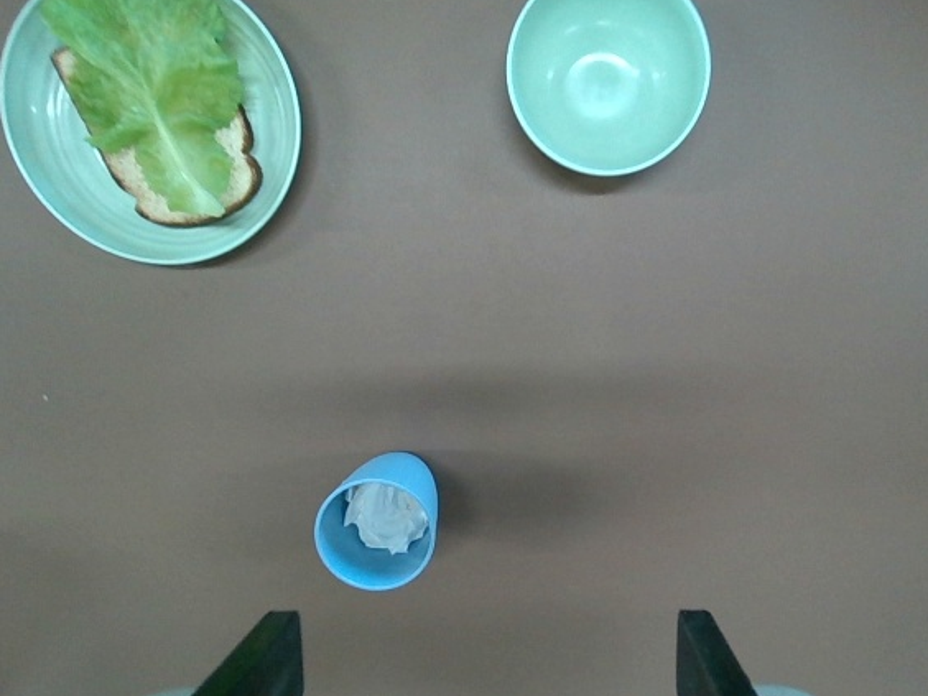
To be aimed dead at the green bowl at 609,56, I should move in my camera view up.
The green bowl at 609,56 lies at roughly 17.8 in from the camera.
The fingertips would draw even with the outermost cup after a forward move of 11.0 in.
The arm's lateral step to align the jaws with the green bowl at 609,56 is 2.6 in right.
